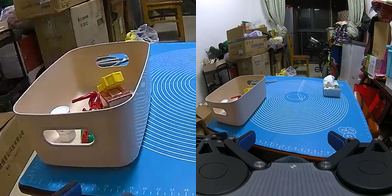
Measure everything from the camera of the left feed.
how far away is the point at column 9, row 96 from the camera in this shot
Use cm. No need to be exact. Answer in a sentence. Seen from the camera, the point at column 9, row 96 lies at a depth of 119 cm.
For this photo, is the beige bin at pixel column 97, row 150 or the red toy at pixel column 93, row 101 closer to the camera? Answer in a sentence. Of the beige bin at pixel column 97, row 150 and the red toy at pixel column 93, row 101, the camera is closer to the beige bin.
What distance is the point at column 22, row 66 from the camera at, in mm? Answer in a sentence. Looking through the camera, the point at column 22, row 66 is about 1279 mm away.
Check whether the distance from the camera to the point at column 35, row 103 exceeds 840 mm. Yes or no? no
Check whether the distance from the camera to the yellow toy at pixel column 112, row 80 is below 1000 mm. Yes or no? yes
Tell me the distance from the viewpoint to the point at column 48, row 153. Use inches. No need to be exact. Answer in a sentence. Seen from the camera, the point at column 48, row 153 lies at a depth of 15 in.
